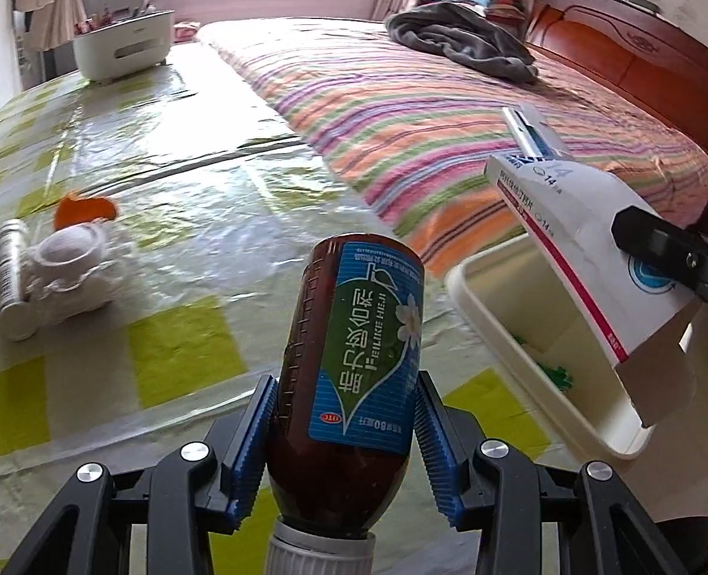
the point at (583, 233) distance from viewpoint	13.7 cm
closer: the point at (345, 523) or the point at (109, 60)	The point at (345, 523)
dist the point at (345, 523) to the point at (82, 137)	49.4 cm
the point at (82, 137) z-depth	33.7 cm
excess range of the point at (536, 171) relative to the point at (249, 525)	4.4 cm
